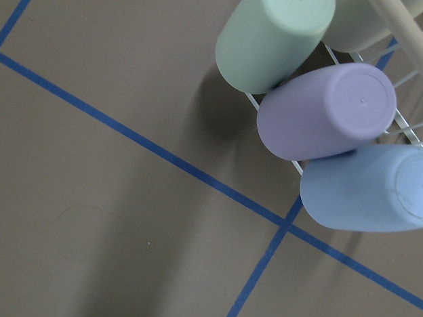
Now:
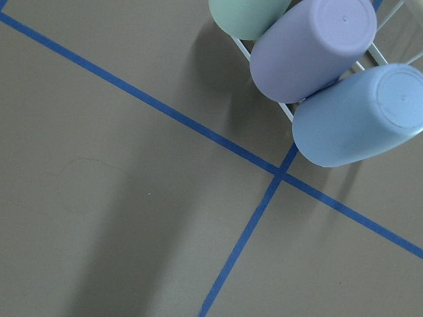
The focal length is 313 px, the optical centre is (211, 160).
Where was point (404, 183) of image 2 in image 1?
[414, 236]
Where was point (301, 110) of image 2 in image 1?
[312, 172]
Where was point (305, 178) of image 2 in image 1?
[311, 230]
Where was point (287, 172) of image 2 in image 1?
[292, 223]
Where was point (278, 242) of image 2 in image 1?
[282, 296]
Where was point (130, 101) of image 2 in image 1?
[131, 146]
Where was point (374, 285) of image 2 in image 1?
out of view
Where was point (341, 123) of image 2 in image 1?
[354, 202]
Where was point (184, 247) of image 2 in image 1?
[184, 300]
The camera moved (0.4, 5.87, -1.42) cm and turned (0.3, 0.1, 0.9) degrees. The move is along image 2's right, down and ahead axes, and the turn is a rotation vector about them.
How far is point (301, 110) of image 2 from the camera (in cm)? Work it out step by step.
In image 1: (312, 172)
Lens distortion: small
Without the rotation = (312, 172) rotated by (-0.3, -0.1, -0.9) degrees = (312, 172)
Parallax in y = 172 - 110 = 62 px
Pixels from centre = 172 - 160 = 12 px
Depth = (focal length * move down - pixels from centre * move ahead) / parallax = (313 * 5.87 - 12 * (-1.42)) / 62 = (1837.31 - (-17.04)) / 62 = 1854.35 / 62 = 29.9 cm
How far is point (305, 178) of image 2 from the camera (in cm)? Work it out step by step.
In image 1: (311, 230)
Lens distortion: small
Without the rotation = (311, 230) rotated by (-0.3, -0.1, -0.9) degrees = (312, 230)
Parallax in y = 230 - 178 = 52 px
Pixels from centre = 230 - 160 = 70 px
Depth = (focal length * move down - pixels from centre * move ahead) / parallax = (313 * 5.87 - 70 * (-1.42)) / 52 = (1837.31 - (-99.4)) / 52 = 1936.71 / 52 = 37.2 cm
